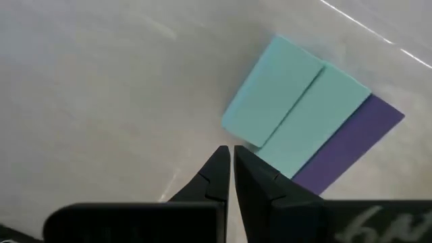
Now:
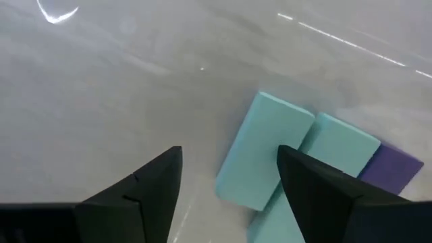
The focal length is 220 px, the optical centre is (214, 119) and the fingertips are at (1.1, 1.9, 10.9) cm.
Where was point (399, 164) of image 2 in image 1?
[383, 114]
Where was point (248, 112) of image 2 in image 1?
[264, 53]
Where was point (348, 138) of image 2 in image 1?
[344, 84]
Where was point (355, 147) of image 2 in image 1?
[348, 94]
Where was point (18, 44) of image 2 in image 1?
out of view
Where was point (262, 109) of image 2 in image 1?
[277, 51]
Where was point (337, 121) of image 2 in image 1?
[338, 68]
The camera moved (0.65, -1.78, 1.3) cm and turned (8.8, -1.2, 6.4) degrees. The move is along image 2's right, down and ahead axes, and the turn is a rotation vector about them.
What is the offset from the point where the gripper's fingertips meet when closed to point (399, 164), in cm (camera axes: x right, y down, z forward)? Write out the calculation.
Same point in image 1: (383, 114)
Lens distortion: small
With the camera's turn undone = (383, 114) rotated by (-8.8, 1.2, -6.4) degrees = (391, 129)
Shift in y = 129 − 164 = -35 px
Pixels from centre = 129 − 119 = 10 px
Depth = (focal length × move down − pixels from centre × move ahead) / shift = (220 × (-1.78) − 10 × 1.3) / (-35) = (-391.6 − 13) / (-35) = -404.6 / (-35) = 11.6 cm
Right of the camera = (x − centre x) × depth / focal length = (399 − 214) × 11.6 / 220 = 9.8 cm
Down from the camera = (y − centre y) × depth / focal length = (164 − 119) × 11.6 / 220 = 2.4 cm
Offset = (right, down, depth) − fingertips = (9.8, 2.4, 11.6) − (1.1, 1.9, 10.9) = (8.7, 0.5, 0.7) cm
Between the fingers? no
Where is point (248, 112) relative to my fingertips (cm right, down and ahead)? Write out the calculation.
Same point in image 1: (264, 53)
Lens distortion: small
With the camera's turn undone = (264, 53) rotated by (-8.8, 1.2, -6.4) degrees = (261, 83)
Shift in y = 83 − 112 = -29 px
Pixels from centre = 83 − 119 = -36 px
Depth = (focal length × move down − pixels from centre × move ahead) / shift = (220 × (-1.78) − (-36) × 1.3) / (-29) = (-391.6 − (-46.8)) / (-29) = -344.8 / (-29) = 11.9 cm
Right of the camera = (x − centre x) × depth / focal length = (248 − 214) × 11.9 / 220 = 1.8 cm
Down from the camera = (y − centre y) × depth / focal length = (112 − 119) × 11.9 / 220 = -0.4 cm
Offset = (right, down, depth) − fingertips = (1.8, -0.4, 11.9) − (1.1, 1.9, 10.9) = (0.7, -2.3, 1.0) cm
Between the fingers? no
